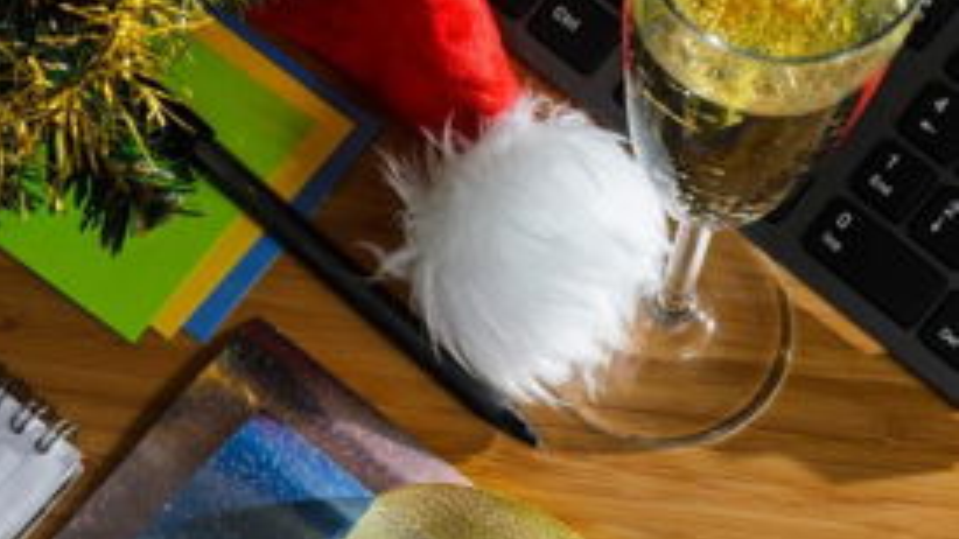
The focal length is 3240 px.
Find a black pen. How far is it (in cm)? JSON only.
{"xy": [341, 271], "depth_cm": 82.7}
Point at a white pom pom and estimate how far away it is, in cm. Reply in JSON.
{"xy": [530, 246], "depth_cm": 80.9}
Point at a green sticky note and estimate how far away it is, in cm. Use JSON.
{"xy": [208, 218], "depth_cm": 83.5}
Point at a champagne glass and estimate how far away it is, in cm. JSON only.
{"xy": [750, 71], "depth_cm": 71.3}
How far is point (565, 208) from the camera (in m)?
0.81
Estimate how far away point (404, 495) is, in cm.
81.4
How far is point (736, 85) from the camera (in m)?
0.72
